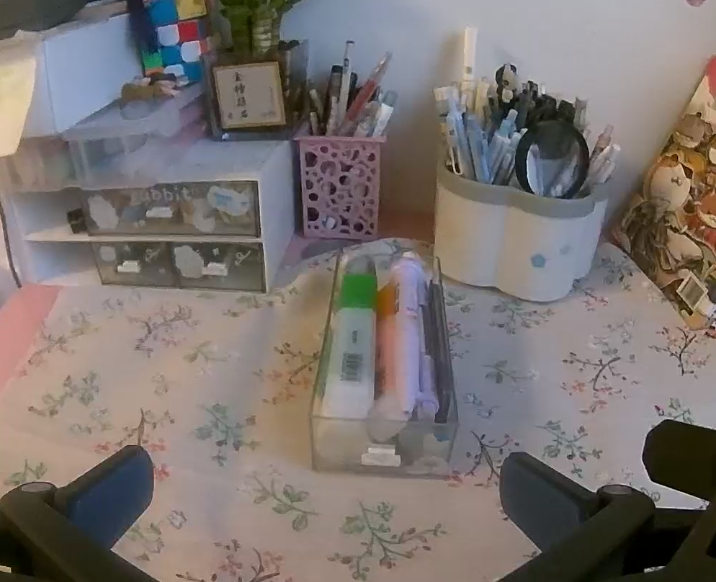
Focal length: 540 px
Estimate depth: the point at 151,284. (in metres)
0.412
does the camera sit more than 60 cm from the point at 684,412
No
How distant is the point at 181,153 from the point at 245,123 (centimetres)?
6.0
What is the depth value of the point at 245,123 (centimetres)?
41.8
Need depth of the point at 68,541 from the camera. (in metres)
0.068
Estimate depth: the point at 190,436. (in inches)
11.3
